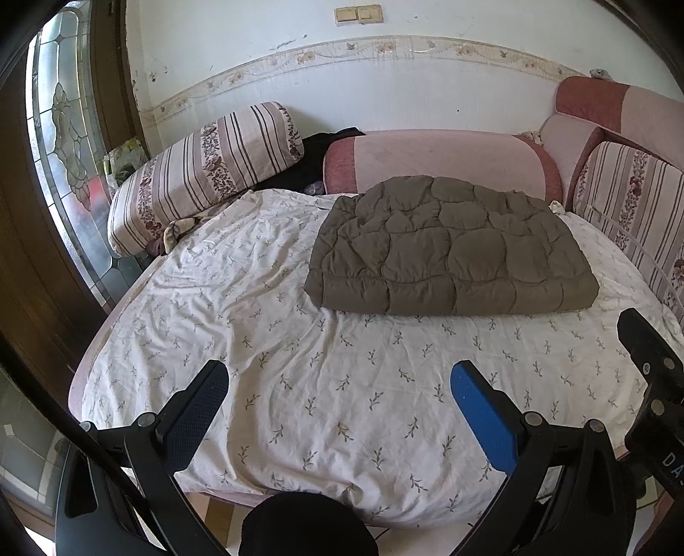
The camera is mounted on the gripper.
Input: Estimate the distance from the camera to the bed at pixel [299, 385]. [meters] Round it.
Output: Close to 0.32 meters.
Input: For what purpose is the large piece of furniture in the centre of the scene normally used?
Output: Sleeping or resting
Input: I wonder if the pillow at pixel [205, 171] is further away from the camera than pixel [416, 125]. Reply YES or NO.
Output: NO
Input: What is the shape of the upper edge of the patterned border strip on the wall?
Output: A shallow curved arch
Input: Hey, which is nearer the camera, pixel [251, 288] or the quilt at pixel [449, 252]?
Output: The quilt at pixel [449, 252], it seems.
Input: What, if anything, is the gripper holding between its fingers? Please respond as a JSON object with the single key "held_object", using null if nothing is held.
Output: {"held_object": null}
